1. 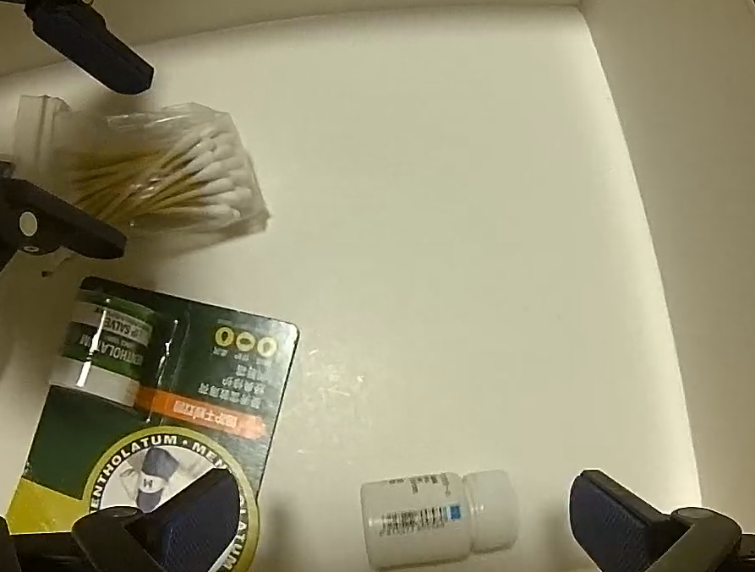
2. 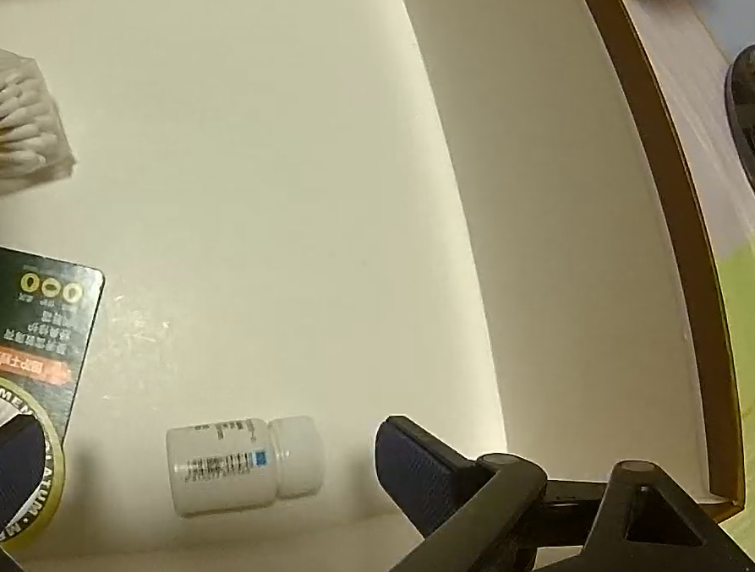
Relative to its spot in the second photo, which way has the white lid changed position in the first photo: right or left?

right

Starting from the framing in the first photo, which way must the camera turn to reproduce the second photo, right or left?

right

